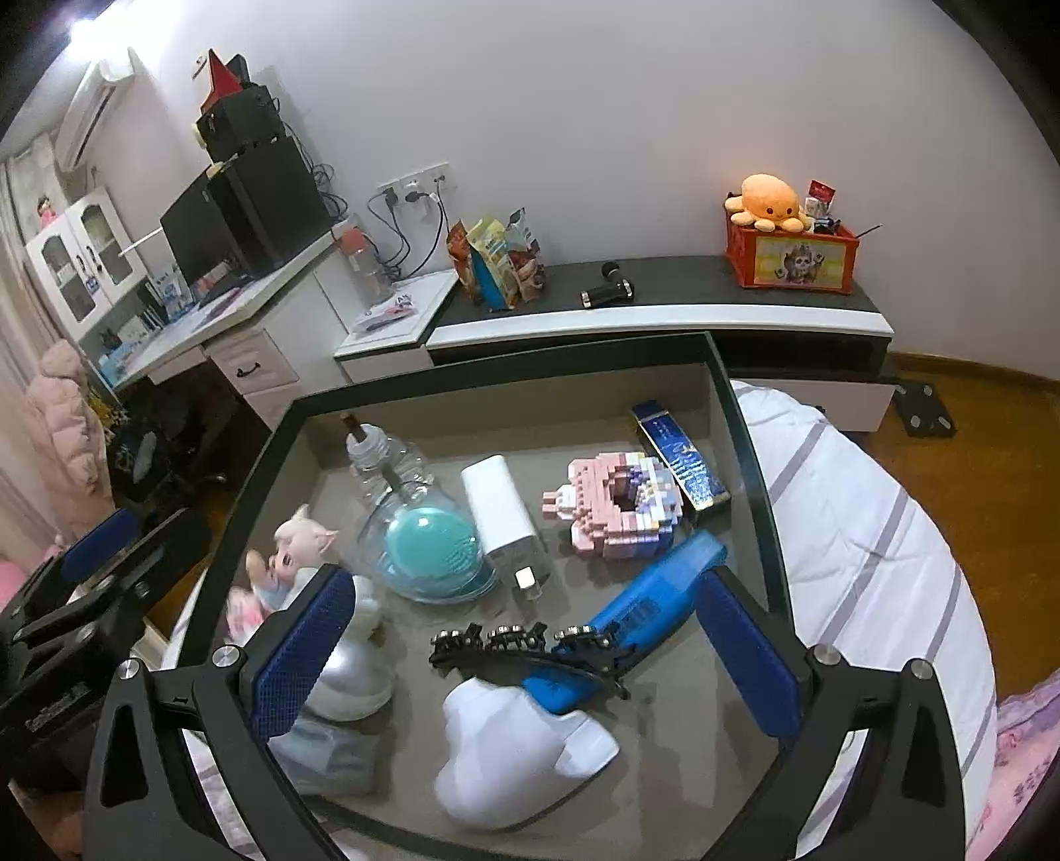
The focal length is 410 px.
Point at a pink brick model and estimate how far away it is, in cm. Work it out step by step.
Location: (609, 482)
Endpoints: (542, 505), (681, 505)
Size in pixels = 681 − 542 = 139 px
Real size ≈ 6.4 cm
Depth = focal length × real size ÷ size in pixels = 410 × 6.4 ÷ 139 = 18.9 cm
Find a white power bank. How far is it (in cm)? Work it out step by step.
Location: (513, 545)
Endpoints: (481, 541), (530, 519)
Size in pixels = √((530 − 481)² + (541 − 519)²) = 54 px
Real size ≈ 2.2 cm
Depth = focal length × real size ÷ size in pixels = 410 × 2.2 ÷ 54 = 16.7 cm
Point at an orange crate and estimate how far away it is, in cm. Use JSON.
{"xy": [778, 261], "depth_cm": 74.8}
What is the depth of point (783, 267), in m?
0.754
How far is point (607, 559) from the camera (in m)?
0.187
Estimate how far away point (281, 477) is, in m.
0.245
